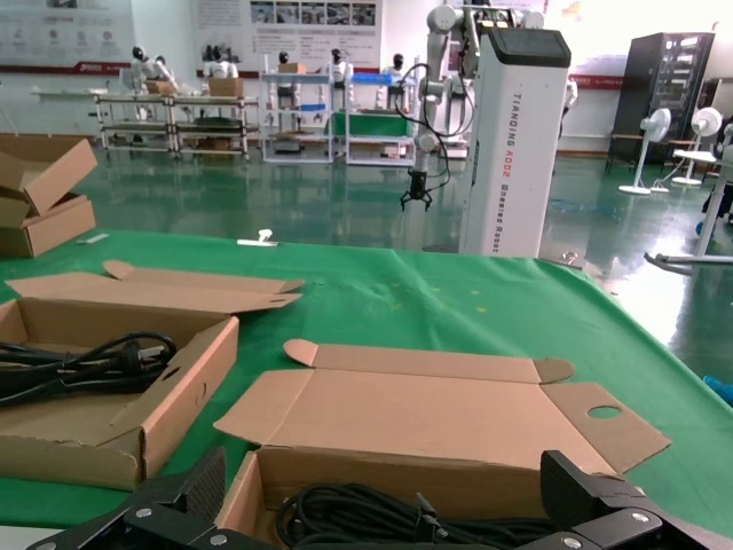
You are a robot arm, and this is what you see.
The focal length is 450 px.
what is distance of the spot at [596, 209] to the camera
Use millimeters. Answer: Depth: 3782 millimeters.
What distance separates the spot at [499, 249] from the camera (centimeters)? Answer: Depth: 158.3 centimeters.
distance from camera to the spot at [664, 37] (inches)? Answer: Approximately 171.1 inches.
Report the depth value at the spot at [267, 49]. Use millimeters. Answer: About 5104 millimeters.
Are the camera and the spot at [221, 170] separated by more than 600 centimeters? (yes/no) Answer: no
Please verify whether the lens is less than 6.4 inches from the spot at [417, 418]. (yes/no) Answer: no
